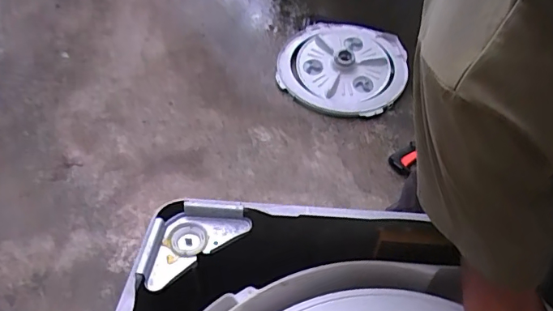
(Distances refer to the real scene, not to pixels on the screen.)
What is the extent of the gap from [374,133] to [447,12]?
4.476 feet

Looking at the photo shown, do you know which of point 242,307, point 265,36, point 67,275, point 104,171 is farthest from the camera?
point 265,36

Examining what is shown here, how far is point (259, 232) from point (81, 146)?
1.20 metres

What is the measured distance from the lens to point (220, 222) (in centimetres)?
50.3

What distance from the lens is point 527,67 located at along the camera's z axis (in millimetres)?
295

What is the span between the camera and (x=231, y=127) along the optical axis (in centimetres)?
164.3

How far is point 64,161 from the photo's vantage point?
1539 millimetres

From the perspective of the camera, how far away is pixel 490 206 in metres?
0.36

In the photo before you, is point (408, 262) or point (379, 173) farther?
point (379, 173)

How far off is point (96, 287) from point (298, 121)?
2.753ft

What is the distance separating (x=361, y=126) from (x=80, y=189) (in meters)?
0.92

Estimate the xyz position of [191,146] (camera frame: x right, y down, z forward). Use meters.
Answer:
(-0.269, -0.030, 1.564)

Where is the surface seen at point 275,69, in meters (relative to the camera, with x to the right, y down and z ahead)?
(-0.005, -0.323, 1.848)

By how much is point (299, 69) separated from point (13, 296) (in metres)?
1.15

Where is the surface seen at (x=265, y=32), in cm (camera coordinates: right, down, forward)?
(-4.8, -53.4, 214.6)

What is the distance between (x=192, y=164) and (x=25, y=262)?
51.4 cm

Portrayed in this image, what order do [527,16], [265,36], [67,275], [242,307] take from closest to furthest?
[527,16] → [242,307] → [67,275] → [265,36]

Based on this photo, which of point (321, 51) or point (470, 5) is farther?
point (321, 51)

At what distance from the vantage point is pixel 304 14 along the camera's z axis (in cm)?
210.6

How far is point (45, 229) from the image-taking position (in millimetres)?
1380

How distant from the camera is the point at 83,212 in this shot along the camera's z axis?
1.43 meters

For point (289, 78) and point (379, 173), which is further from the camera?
point (289, 78)

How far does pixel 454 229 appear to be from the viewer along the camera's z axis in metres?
0.42
